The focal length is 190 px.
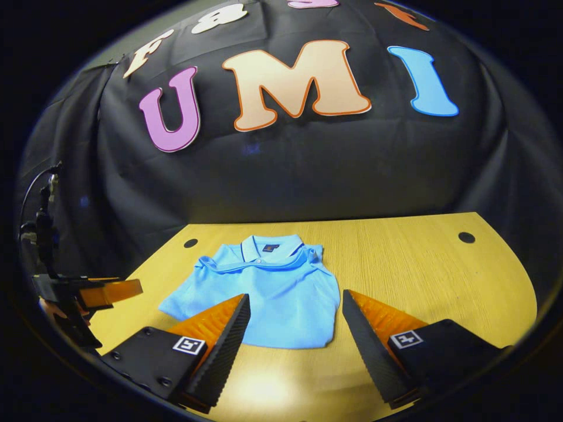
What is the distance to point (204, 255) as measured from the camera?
0.498m

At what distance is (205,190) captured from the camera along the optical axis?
593 millimetres

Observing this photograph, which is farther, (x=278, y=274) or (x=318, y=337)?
(x=278, y=274)

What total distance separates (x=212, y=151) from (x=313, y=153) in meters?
0.296

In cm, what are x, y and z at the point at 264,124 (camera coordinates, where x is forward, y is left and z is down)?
(44.5, 4.8, -25.8)

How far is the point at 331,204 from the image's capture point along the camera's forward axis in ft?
1.727

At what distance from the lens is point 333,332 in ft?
0.750

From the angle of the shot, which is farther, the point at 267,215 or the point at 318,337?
the point at 267,215

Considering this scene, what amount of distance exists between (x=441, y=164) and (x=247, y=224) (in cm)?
66.2

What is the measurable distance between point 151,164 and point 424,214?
96.5 cm

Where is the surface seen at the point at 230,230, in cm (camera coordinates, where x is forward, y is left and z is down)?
(60.6, 17.2, 7.3)

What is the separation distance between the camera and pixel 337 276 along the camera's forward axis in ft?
1.123

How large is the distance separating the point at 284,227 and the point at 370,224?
0.256 metres

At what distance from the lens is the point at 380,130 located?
1.298ft

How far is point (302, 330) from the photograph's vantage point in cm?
23.9

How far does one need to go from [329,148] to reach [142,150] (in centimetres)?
66.2

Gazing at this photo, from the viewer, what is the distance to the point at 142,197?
2.052 feet

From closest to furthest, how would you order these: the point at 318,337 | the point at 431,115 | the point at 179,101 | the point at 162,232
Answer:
the point at 318,337
the point at 431,115
the point at 179,101
the point at 162,232

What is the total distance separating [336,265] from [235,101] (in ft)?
1.761

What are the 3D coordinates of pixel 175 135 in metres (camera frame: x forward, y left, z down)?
(0.486, 0.346, -0.277)

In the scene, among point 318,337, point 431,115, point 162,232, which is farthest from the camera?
point 162,232

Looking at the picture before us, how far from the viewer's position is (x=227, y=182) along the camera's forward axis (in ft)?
1.839

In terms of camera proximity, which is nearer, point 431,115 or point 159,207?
point 431,115
